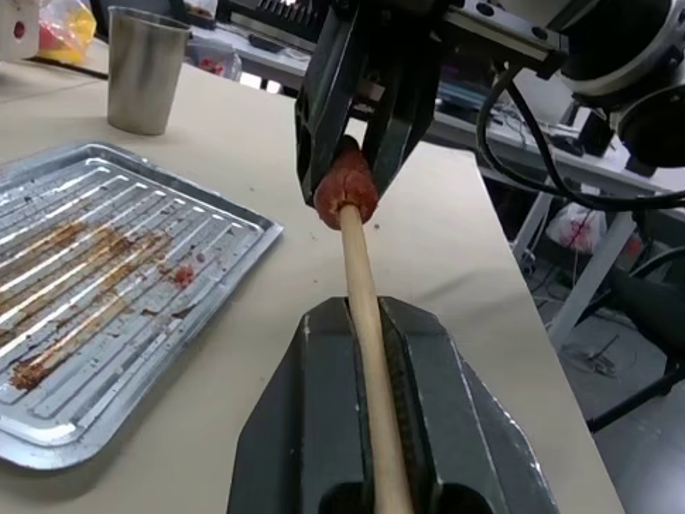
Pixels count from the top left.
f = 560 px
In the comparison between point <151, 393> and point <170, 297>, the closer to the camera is point <151, 393>.
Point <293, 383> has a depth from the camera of 7.1 centimeters.
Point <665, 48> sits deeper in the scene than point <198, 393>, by 7.5 centimeters.
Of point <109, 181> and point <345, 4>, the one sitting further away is point <109, 181>.
